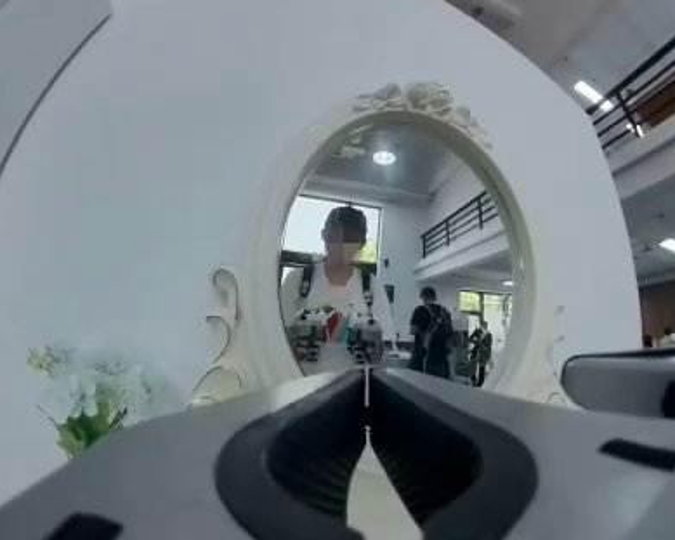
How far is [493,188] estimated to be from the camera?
47.5 centimetres

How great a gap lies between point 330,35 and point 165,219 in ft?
1.822

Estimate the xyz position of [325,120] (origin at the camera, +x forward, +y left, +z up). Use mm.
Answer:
(409, 25, 259)

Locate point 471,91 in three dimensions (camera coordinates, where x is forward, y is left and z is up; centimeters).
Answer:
(51.1, -33.2, 44.6)

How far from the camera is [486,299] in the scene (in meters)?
0.438

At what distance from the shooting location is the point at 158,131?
39.2cm

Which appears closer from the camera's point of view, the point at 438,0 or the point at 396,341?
the point at 396,341

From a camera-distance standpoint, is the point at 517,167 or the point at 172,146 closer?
the point at 172,146

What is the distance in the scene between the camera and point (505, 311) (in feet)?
1.424

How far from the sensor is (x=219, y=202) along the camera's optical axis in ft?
1.239

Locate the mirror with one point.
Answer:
[386, 259]

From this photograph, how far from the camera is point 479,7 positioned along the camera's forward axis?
2.521 metres

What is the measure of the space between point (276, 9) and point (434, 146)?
565 mm

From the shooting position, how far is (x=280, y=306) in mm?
369

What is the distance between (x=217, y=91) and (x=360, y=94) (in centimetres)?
28.1

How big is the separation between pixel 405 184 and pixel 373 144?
0.324 ft

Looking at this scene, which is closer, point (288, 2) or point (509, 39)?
point (288, 2)

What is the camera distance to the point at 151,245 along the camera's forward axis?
35.5cm
